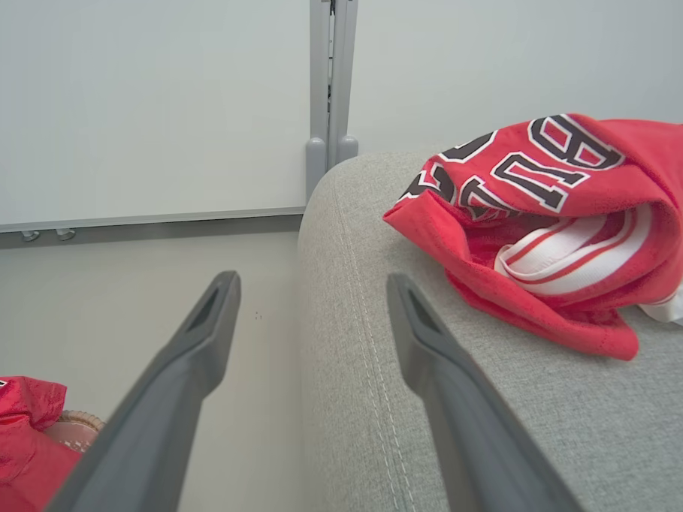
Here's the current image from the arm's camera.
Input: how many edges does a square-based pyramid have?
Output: A square-based pyramid has eight edges.
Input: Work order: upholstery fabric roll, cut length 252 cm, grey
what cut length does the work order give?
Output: The work order gives a cut length of 252 cm.
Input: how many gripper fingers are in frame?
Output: There are two gripper fingers in frame.
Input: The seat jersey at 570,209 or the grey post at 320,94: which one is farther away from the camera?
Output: The grey post is further away.
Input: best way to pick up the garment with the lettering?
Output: Pinch a raised fold of the fabric and lift slowly, keeping the fingertips from catching the seat cover underneath.
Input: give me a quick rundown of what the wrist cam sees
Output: A crumpled red jersey with black lettering and white striped trim lies on a grey fabric seat at the right. More red fabric is at the lower left, over the pale floor, and white panels with grey uprights fill the background. Two dark gripper fingers reach in from the bottom.
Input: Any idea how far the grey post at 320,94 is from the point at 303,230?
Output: It comes to 35.1 centimetres.
